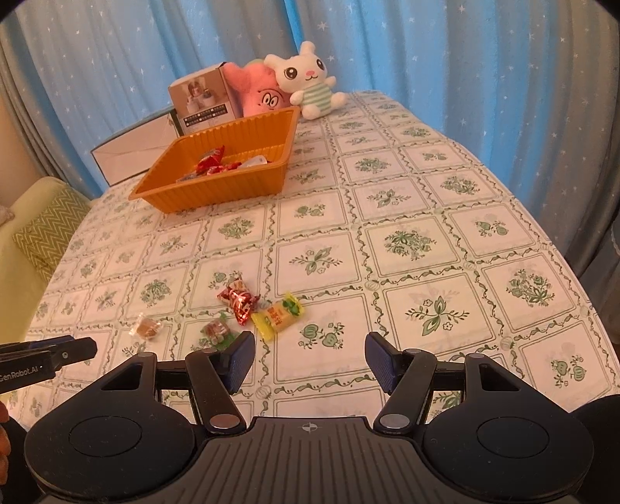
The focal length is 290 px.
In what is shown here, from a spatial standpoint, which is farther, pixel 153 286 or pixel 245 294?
pixel 153 286

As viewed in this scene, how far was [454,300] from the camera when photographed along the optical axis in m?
0.23

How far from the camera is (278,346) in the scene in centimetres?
24.3

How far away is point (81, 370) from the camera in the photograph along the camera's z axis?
0.26 meters

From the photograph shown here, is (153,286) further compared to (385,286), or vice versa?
(153,286)

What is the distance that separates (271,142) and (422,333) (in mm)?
440

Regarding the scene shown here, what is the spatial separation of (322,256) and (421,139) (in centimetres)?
30.1

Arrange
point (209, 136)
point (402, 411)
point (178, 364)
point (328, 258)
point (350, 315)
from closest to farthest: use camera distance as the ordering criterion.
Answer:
point (402, 411) → point (178, 364) → point (350, 315) → point (328, 258) → point (209, 136)

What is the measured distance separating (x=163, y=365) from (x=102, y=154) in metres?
0.78

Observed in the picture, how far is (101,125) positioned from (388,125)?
1.22 metres

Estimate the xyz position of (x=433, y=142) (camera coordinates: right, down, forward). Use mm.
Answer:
(208, -211, 424)

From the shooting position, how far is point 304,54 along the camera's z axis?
0.52 meters

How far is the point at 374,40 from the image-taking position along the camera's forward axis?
621 mm

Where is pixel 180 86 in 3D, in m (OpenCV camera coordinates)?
(-0.296, -0.416, 0.520)

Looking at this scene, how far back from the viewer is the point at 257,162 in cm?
40.6

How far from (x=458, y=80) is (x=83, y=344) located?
1004 mm

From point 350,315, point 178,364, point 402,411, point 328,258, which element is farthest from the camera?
point 328,258

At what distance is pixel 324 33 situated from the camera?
592 millimetres

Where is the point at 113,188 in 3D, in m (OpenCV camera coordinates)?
(-0.533, -0.217, 0.636)

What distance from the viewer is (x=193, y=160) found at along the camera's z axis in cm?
53.6

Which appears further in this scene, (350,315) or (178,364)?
(350,315)

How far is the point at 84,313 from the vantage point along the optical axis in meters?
0.33

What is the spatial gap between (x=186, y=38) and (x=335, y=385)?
3.459ft
